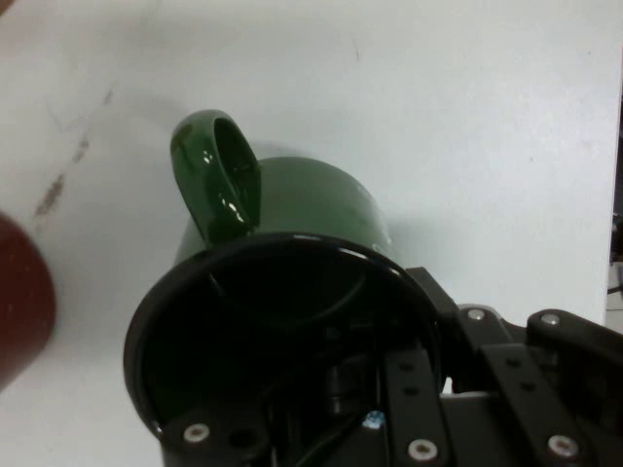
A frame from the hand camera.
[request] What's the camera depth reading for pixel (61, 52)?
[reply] approximately 237 mm
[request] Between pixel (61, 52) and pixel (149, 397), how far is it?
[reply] approximately 151 mm
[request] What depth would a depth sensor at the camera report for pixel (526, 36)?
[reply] approximately 236 mm
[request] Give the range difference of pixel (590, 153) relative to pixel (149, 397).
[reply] approximately 89 mm
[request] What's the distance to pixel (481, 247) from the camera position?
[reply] approximately 255 mm
